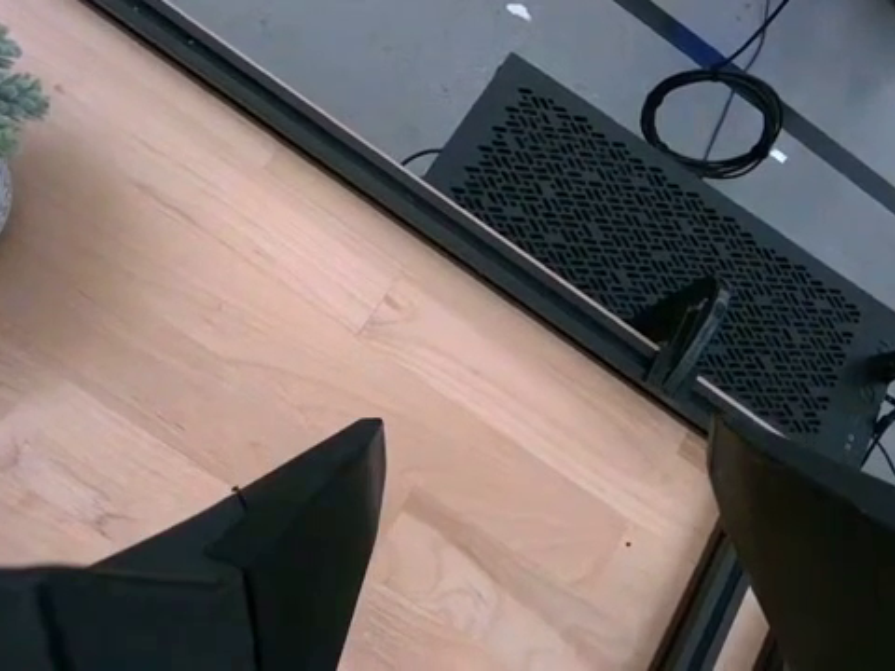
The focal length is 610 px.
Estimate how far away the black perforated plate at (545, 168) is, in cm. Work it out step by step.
Real span ~ 58.6 cm
Edges: (466, 118), (877, 399)
Span in the image = sqrt((877 - 466)**2 + (399 - 118)**2) = 498 px
Depth = focal length * real span / span in the image = 610 * 58.6 / 498 = 71.8 cm
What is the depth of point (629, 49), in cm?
144.1
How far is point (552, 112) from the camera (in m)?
0.717
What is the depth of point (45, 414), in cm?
28.7
